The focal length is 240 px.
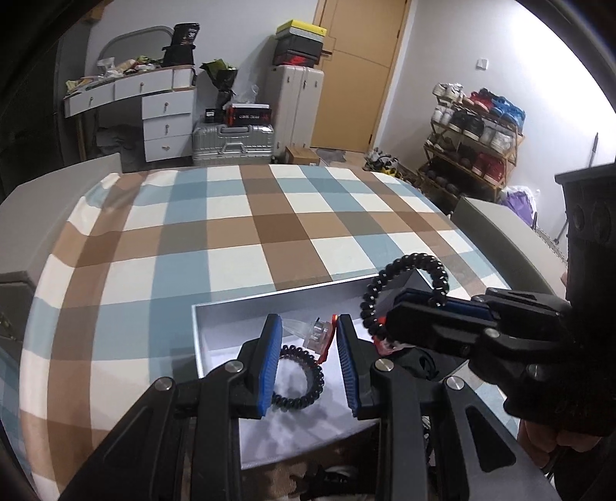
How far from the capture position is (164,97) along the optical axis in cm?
96.4

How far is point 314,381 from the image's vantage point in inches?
6.47

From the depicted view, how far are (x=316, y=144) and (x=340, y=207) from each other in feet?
6.550

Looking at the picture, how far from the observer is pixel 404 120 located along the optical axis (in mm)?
1847

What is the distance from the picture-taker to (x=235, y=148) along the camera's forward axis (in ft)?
3.887

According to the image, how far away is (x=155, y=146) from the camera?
45.88 inches

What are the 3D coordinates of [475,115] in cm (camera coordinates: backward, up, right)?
(-99.1, 92.6, 105.0)

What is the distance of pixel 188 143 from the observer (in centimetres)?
125.4

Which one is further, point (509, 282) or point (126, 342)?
point (509, 282)

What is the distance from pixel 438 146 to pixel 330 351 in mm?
1668

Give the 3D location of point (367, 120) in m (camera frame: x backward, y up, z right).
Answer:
(-2.033, 1.449, 0.599)

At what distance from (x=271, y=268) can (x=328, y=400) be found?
5.80 inches

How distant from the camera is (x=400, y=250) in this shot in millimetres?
325

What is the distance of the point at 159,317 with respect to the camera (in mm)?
181

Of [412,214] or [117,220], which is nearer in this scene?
[117,220]

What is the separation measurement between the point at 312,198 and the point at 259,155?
106.8cm

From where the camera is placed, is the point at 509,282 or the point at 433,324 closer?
the point at 433,324

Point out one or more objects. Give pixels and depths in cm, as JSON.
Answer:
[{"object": "open gray box", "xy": [231, 308], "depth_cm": 14.2}, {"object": "checked cloth", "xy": [231, 231], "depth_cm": 28.7}]
